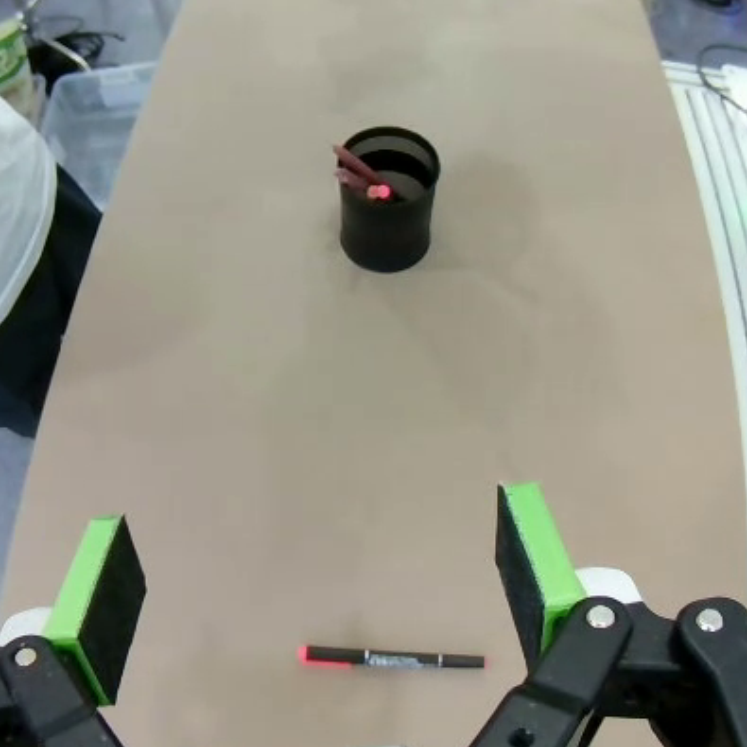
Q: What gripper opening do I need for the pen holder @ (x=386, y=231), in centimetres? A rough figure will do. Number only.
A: 7
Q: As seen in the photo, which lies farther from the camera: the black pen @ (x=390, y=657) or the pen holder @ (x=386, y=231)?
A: pen holder
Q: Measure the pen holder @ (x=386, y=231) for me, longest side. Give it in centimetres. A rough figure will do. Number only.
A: 13
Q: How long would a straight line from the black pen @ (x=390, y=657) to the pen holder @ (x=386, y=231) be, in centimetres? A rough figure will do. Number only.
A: 33
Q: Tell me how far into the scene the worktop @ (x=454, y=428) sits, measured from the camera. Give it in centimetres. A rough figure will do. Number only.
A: 53
